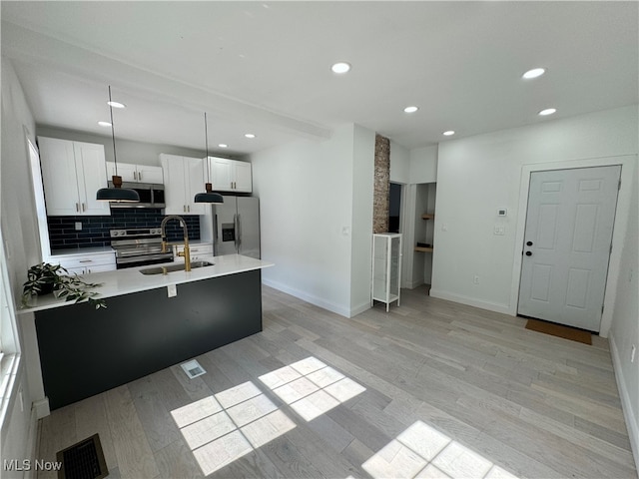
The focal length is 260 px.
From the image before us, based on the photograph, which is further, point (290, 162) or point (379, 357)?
point (290, 162)

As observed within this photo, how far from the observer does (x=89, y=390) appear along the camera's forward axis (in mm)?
2096

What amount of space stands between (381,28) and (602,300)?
12.9ft

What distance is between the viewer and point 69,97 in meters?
2.65

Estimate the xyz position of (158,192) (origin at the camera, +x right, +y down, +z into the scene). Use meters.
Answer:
(-2.70, -0.80, 4.34)

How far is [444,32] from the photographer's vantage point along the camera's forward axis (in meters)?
1.66

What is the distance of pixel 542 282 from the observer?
350 centimetres

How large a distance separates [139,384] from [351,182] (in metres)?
3.13

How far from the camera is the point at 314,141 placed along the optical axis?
388cm

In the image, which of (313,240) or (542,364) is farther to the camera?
(313,240)

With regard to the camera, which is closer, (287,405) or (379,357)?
(287,405)

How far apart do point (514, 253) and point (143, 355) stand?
4631 mm

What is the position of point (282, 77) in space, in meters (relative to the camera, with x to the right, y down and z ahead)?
(-0.32, -1.40, 2.24)

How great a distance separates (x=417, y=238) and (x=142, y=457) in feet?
16.0

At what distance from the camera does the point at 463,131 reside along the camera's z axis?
12.0ft

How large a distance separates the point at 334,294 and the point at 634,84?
3733 millimetres

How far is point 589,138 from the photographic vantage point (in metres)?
3.04

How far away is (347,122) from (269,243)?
2.73 m

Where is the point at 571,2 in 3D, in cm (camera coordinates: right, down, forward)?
(137, -129, 141)

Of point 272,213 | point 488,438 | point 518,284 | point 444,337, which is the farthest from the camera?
point 272,213

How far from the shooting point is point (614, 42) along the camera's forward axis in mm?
1712

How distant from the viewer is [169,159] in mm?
4430

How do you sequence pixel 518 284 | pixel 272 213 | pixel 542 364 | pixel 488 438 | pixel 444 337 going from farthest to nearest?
pixel 272 213, pixel 518 284, pixel 444 337, pixel 542 364, pixel 488 438
